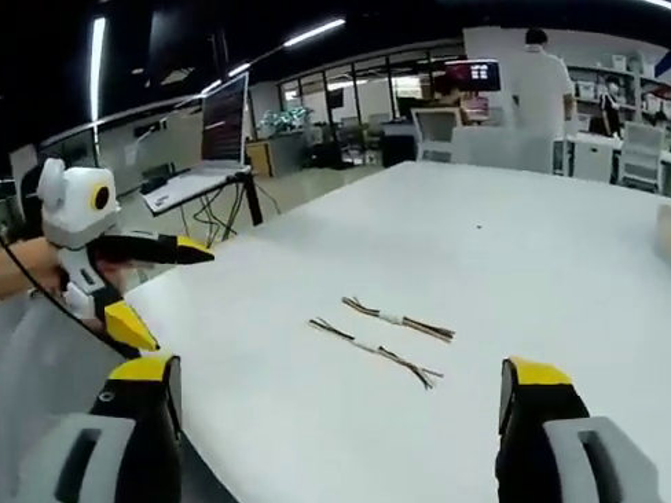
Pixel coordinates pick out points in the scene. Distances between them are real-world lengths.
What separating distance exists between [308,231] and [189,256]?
386 millimetres

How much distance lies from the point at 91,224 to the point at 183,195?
43.4 centimetres

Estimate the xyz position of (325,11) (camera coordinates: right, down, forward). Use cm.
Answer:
(-15.4, -365.4, 329.5)

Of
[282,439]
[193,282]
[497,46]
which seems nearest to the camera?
[282,439]

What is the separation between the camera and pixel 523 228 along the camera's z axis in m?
0.508

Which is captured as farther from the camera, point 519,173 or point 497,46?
point 497,46

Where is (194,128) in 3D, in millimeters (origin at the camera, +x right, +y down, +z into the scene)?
(-2693, -2303, 4669)

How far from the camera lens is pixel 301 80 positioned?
4981 mm

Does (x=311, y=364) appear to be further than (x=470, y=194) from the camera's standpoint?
No

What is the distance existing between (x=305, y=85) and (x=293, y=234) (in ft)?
17.886

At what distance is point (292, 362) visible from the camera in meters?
0.313

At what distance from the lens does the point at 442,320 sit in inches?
13.21

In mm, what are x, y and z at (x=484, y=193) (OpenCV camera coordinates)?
(424, -160, 731)

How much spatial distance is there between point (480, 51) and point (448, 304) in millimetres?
5317

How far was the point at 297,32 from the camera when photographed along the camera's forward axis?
3830mm

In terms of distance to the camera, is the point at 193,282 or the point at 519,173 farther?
the point at 519,173

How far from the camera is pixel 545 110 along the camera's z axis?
238.5cm

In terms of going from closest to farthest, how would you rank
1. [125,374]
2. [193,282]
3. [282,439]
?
[125,374]
[282,439]
[193,282]

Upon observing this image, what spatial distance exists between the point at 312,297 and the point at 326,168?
4.681 meters

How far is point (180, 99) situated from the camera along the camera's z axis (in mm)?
4387

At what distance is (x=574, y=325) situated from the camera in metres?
0.262

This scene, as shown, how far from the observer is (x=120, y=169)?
13.434ft

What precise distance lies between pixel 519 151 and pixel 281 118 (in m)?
4.930
